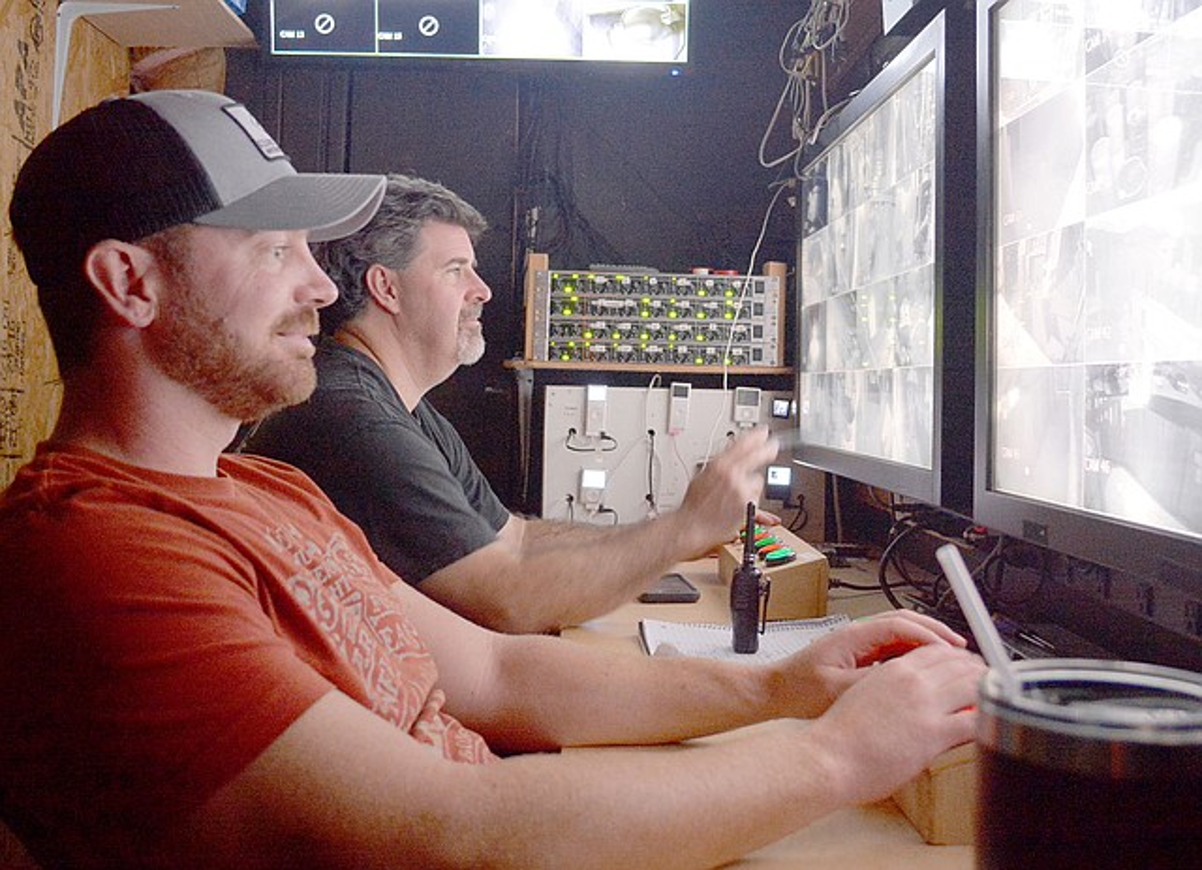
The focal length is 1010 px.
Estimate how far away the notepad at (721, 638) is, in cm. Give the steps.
Edges: (639, 627), (846, 623)
Physical size ≈ 31.1 cm
Size in pixels = √((846 − 639)² + (627 − 623)²) = 207 px
Depth = focal length × physical size / size in pixels = 1010 × 31.1 / 207 = 151.7 cm
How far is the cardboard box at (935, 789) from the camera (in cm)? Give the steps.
Edges: (967, 744), (966, 846)
Physical size ≈ 8.4 cm
Size in pixels = √((967 − 966)² + (846 − 744)²) = 102 px
Depth = focal length × physical size / size in pixels = 1010 × 8.4 / 102 = 83.2 cm
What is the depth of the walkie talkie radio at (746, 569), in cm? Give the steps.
Edges: (748, 502), (744, 654)
Physical size ≈ 21.3 cm
Size in pixels = √((748 − 744)² + (654 − 502)²) = 152 px
Depth = focal length × physical size / size in pixels = 1010 × 21.3 / 152 = 141.5 cm
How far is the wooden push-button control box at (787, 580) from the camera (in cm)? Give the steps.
Edges: (717, 570), (829, 570)
Physical size ≈ 19.0 cm
Size in pixels = 829 − 717 = 112 px
Depth = focal length × physical size / size in pixels = 1010 × 19.0 / 112 = 171.3 cm
